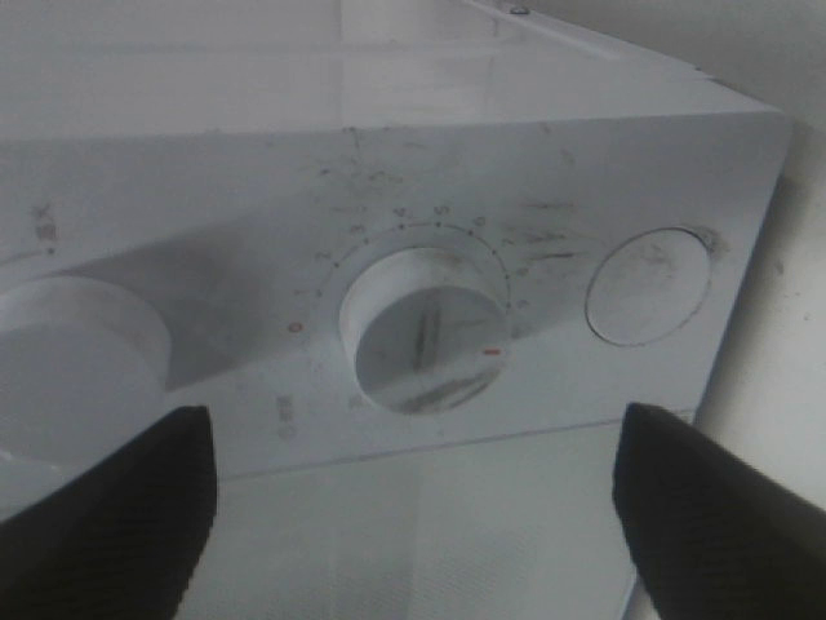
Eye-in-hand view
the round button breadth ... 0.034 m
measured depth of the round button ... 0.166 m
